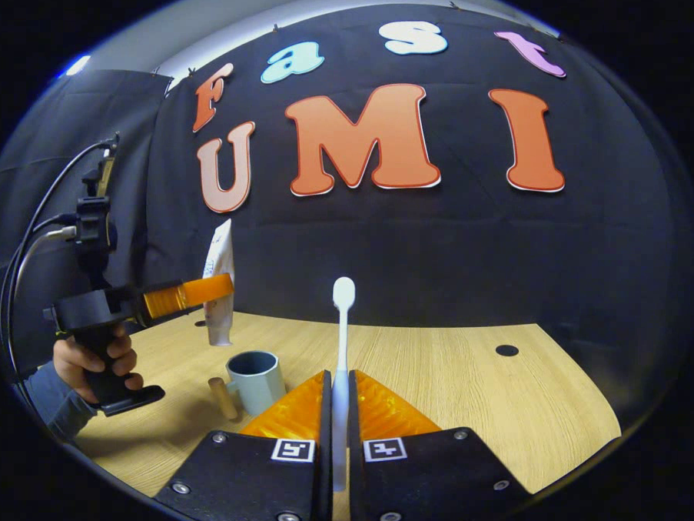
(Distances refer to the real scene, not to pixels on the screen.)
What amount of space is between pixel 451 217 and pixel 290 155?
0.42m

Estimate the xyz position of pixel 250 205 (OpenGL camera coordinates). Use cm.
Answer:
(-27.6, 17.9, -65.4)

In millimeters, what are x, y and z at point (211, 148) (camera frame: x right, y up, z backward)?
(-454, 436, -666)

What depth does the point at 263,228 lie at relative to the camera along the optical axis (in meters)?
0.66

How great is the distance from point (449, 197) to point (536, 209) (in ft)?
0.67

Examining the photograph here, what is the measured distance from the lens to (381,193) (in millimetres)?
518

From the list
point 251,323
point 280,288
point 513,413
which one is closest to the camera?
point 513,413

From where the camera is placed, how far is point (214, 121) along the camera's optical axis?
64.3cm

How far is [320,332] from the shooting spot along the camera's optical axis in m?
0.57

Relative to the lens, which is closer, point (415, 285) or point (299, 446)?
point (299, 446)

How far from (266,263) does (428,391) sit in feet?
1.83

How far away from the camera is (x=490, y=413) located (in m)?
0.23

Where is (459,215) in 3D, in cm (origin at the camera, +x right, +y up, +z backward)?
(23.6, 10.9, -47.4)

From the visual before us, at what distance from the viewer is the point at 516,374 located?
0.997 feet

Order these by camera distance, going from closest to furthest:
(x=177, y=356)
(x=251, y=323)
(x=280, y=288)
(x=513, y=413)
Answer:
(x=513, y=413) < (x=177, y=356) < (x=251, y=323) < (x=280, y=288)

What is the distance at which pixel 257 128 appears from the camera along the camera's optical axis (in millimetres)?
580

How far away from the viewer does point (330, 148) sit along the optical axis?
521 millimetres

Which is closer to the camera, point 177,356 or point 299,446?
point 299,446

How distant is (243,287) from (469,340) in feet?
2.18

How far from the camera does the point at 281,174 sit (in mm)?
590

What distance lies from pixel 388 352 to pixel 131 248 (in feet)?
3.28

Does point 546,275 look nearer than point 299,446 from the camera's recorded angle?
No

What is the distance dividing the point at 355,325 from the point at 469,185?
1.510 feet
